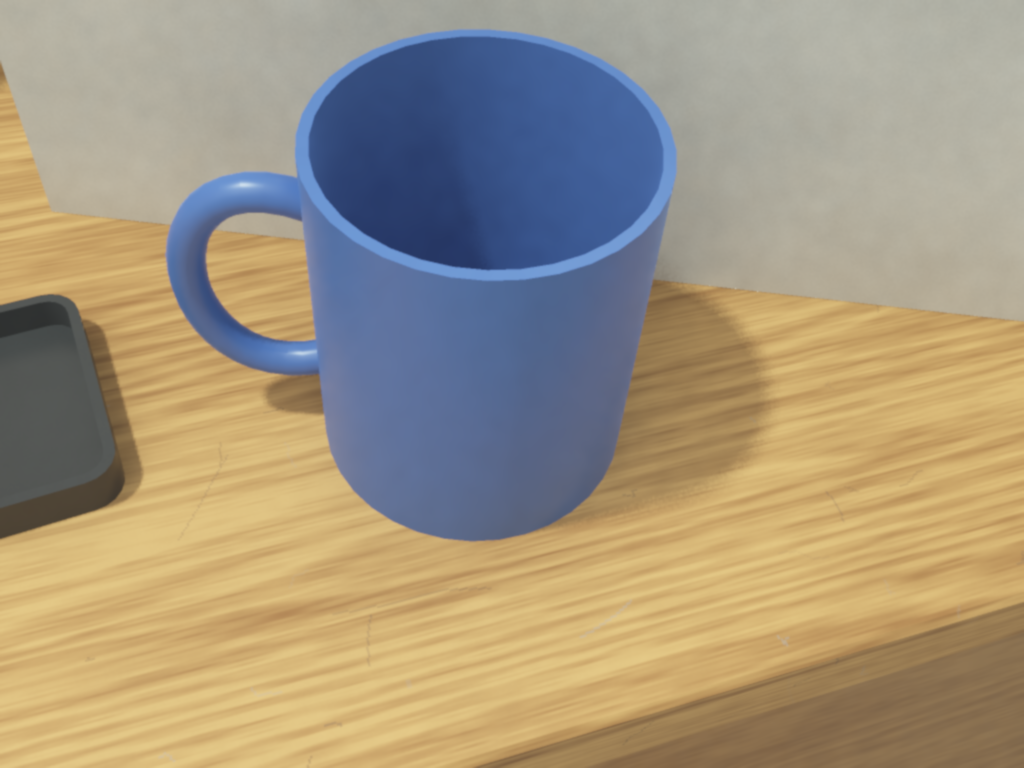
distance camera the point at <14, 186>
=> It's about 15.7 in away.
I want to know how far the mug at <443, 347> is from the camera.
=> The mug at <443, 347> sits about 10.2 in away.
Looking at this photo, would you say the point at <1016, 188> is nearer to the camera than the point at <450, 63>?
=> No
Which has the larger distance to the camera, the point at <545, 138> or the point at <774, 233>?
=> The point at <774, 233> is more distant.
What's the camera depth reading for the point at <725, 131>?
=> About 13.4 in.
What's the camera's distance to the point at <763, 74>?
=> Close to 12.7 in.
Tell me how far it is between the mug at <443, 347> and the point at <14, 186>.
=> That's roughly 8.6 in.
